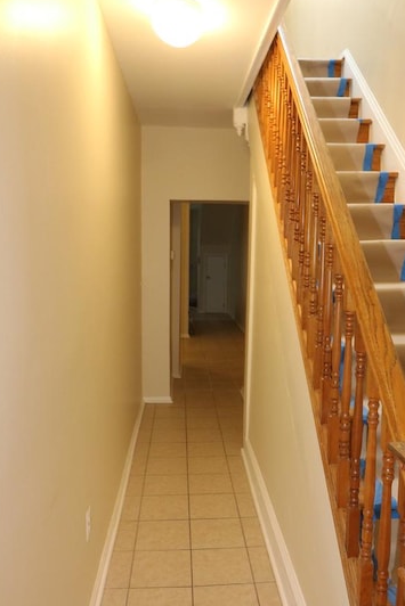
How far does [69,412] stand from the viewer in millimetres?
1940

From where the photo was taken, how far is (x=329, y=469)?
5.83 feet

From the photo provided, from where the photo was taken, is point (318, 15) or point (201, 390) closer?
point (318, 15)

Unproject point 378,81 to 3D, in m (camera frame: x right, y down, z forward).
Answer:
(1.17, -1.46, 3.50)

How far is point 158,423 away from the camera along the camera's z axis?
16.4 ft

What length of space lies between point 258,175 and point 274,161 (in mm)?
700

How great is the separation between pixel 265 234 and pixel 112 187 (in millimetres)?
1008

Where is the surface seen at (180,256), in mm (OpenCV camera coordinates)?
(-265, -581, 6861)

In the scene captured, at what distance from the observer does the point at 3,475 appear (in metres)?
1.23

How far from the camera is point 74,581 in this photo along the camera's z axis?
79.7 inches

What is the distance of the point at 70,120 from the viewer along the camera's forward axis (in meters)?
1.95

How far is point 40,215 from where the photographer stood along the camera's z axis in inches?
60.8

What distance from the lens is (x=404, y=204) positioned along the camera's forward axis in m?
2.98

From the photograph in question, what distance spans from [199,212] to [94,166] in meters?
9.48

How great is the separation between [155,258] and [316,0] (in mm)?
2791

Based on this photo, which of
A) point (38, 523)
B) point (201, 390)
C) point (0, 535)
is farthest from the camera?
point (201, 390)

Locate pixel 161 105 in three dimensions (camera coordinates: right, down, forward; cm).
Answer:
(-32, -159, 438)

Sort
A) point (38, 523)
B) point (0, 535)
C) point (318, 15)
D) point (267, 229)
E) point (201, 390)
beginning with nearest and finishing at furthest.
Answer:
point (0, 535) → point (38, 523) → point (267, 229) → point (318, 15) → point (201, 390)

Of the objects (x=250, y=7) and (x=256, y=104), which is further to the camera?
(x=256, y=104)

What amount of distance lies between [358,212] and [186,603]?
226 cm

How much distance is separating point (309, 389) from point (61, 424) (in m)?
0.99

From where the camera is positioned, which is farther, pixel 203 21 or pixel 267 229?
pixel 267 229

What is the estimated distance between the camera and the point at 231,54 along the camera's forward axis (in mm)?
3138
